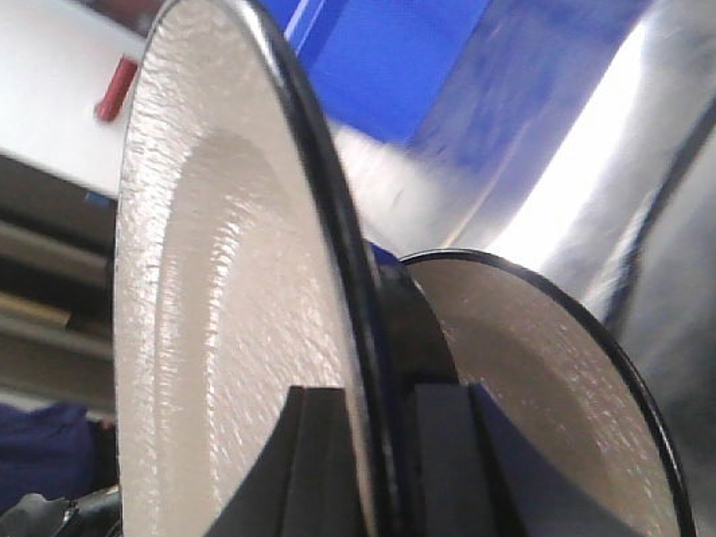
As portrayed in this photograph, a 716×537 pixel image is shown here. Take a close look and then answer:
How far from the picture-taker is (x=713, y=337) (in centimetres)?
37.5

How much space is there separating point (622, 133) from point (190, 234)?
0.370 metres

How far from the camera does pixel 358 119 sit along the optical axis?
661 mm

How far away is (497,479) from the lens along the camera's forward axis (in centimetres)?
8.8

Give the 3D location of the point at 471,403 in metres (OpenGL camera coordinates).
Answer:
(0.018, -0.021, -0.104)

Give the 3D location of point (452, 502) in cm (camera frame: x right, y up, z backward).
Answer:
(1.2, -2.9, -8.3)

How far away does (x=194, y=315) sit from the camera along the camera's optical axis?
23.3 cm

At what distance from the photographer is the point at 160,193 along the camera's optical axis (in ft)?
0.738

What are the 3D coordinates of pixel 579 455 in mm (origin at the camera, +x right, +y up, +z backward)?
(85, -72, -256)

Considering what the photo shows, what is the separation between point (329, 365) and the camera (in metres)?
0.162

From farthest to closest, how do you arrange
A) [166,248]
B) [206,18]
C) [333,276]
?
[166,248] > [206,18] > [333,276]

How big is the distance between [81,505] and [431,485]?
0.466 meters

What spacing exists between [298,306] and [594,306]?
319 millimetres

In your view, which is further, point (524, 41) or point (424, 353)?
point (524, 41)

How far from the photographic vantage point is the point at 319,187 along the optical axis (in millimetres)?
103

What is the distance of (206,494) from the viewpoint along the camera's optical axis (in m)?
0.227

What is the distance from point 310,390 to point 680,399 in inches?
13.17

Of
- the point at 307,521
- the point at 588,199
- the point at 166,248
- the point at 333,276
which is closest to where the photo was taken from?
the point at 307,521

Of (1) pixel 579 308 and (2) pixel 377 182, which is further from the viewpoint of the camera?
(2) pixel 377 182

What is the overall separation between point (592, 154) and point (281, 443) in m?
0.457

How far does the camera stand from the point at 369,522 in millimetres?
86

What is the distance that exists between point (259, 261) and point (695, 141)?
34.8cm

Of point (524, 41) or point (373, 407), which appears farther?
point (524, 41)
